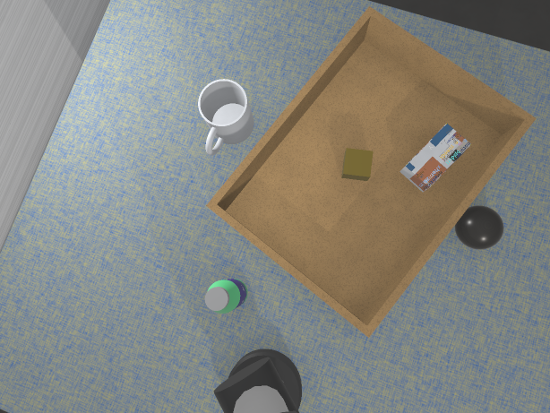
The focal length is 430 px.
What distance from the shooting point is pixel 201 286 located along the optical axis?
27.51 inches

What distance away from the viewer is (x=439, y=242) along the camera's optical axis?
61.2 cm

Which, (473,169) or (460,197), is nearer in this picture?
(460,197)

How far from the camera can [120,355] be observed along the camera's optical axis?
0.691 meters

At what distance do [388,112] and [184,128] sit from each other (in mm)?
347

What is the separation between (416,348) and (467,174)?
0.288 meters

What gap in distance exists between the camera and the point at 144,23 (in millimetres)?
773

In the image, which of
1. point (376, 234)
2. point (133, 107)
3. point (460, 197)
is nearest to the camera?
point (460, 197)

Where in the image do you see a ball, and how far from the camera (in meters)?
[479,228], 0.622 meters

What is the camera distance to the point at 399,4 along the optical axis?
1.459 m

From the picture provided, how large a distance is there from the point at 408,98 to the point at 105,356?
651mm

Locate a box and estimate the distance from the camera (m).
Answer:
(435, 158), 0.660 m

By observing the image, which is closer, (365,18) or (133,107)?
(365,18)

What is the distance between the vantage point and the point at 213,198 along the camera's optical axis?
0.642 metres

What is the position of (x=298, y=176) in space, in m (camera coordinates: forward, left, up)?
(0.712, -0.039, 0.051)

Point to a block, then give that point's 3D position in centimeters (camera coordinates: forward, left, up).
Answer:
[356,164], at (67.7, -12.9, 6.6)

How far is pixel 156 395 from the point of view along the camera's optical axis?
0.679 m

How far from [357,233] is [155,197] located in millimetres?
342

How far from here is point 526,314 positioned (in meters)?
0.662

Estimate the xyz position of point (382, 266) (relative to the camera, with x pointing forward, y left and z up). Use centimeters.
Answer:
(68.3, -16.9, -9.5)

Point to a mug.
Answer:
[223,110]
